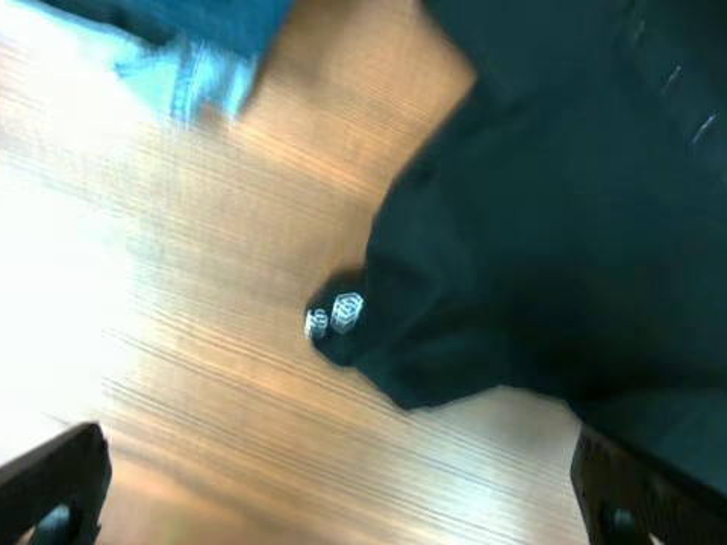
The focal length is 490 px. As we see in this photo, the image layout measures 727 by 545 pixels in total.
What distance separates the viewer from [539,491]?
0.398 metres

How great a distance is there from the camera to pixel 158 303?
318 millimetres

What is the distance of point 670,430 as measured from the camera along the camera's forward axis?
0.388 m

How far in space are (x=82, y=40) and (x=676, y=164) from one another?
1.189ft

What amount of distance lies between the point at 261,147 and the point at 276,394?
17.1 centimetres

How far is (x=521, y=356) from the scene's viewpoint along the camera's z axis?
353mm

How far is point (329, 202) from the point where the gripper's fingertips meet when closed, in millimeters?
227

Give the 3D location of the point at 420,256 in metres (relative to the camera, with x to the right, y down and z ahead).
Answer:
(0.036, -0.010, 0.319)

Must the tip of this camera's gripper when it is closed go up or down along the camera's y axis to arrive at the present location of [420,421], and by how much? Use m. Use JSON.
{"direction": "down", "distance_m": 0.077}

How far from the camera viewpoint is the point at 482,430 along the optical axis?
37.3 cm

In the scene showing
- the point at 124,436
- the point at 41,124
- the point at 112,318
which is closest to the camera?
the point at 41,124

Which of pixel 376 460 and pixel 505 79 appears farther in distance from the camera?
pixel 376 460

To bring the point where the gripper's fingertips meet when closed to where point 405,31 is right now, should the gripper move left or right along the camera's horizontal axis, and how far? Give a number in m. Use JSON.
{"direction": "right", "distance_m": 0.028}

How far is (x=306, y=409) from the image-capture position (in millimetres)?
354

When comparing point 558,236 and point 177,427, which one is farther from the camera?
point 177,427

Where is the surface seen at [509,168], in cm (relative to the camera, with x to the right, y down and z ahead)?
(9.0, -6.4, 30.6)

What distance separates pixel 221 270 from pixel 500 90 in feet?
0.664

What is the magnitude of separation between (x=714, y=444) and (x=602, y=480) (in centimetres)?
40.2

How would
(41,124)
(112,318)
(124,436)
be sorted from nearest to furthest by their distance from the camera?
(41,124) < (112,318) < (124,436)

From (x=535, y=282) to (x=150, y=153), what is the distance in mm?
258

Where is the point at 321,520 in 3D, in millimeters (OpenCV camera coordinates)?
(-33, 197, 389)

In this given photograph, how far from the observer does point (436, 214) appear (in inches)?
12.23

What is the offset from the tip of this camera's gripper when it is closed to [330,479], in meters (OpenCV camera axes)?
(-0.021, 0.125, 0.281)

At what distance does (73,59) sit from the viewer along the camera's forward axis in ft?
0.879

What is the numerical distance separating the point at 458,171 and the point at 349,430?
0.200 meters

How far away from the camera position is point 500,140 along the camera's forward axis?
0.979 ft

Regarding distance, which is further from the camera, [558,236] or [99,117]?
[558,236]
